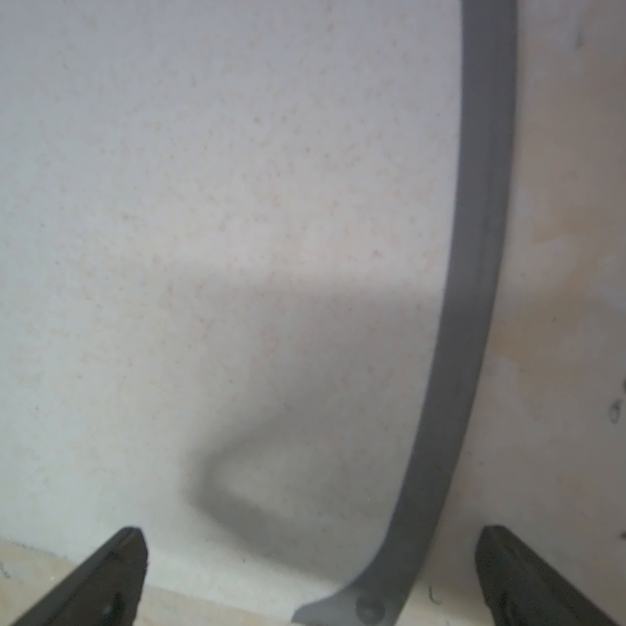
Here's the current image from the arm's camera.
- Work out how far left or right the dark grey end strip @ (478, 271) is from the claw. [m] Just the number. Use signs: + is right.
= 0.038
- How far is the dark grey end strip @ (478, 271) from the tool's pointing line, up or down, in the wrist camera image in m? Just the number. Count down as positive.
= -0.062
- how far forward must the claw go to be level with the dark grey end strip @ (478, 271)
[m] Just the number.
= 0.016
